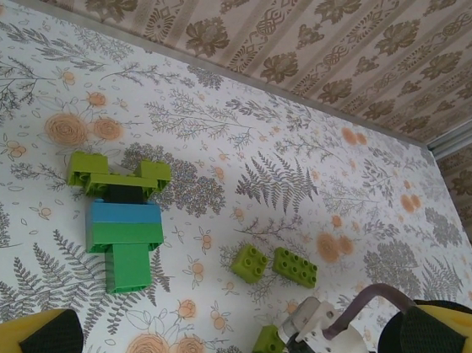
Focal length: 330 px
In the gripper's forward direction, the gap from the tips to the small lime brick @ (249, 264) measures 9.0 inches.
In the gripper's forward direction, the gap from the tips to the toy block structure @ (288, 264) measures 10.4 inches.
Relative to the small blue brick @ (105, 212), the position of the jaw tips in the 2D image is lower.
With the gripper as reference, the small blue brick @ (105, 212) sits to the left.
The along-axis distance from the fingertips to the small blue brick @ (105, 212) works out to 7.4 inches.
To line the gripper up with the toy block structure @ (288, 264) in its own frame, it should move 2.5 inches to the right and 6.9 inches down.
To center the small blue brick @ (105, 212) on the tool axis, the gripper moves 4.6 inches to the left and 2.5 inches down.
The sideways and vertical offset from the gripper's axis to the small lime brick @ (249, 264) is 0.6 inches to the right and 5.9 inches down.
